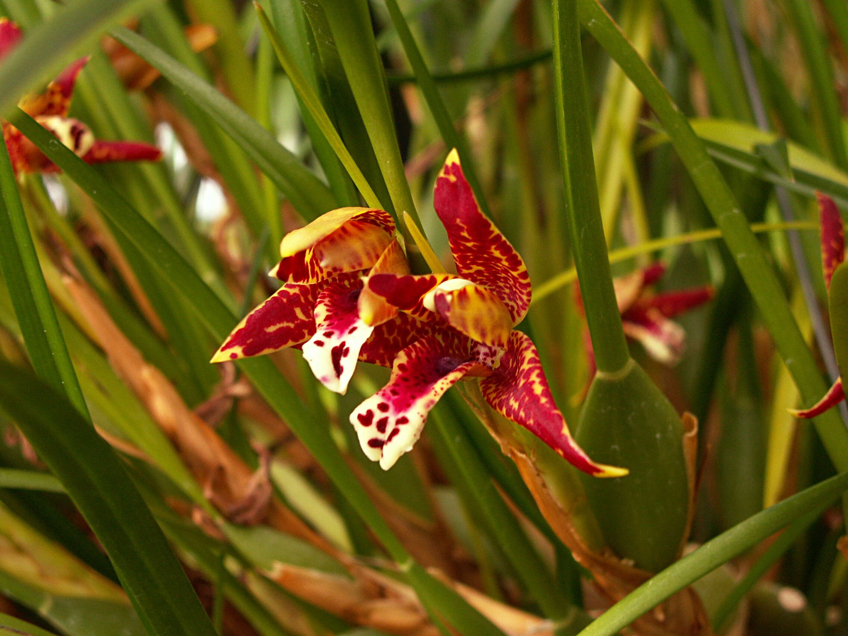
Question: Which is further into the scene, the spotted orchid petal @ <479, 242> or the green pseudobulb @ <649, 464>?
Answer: green pseudobulb

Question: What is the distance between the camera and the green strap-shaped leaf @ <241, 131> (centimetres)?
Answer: 13.5

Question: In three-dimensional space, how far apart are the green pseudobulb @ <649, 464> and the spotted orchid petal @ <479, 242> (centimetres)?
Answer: 5.0

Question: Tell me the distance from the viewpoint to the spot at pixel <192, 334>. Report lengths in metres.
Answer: 0.207

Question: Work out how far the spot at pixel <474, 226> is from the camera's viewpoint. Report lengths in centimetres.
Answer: 11.7

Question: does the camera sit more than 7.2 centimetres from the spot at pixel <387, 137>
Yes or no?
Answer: yes

